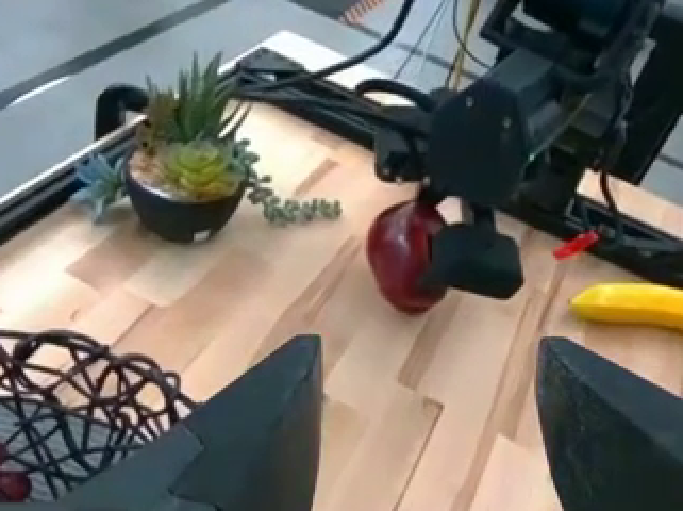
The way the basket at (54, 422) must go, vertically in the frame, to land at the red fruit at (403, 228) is up.
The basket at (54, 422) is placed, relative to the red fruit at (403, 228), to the left in this shot.
